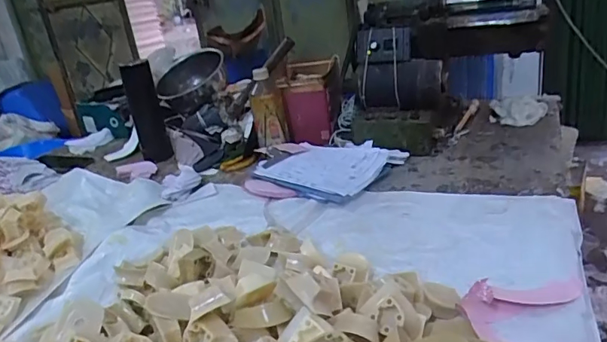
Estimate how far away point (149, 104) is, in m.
1.044
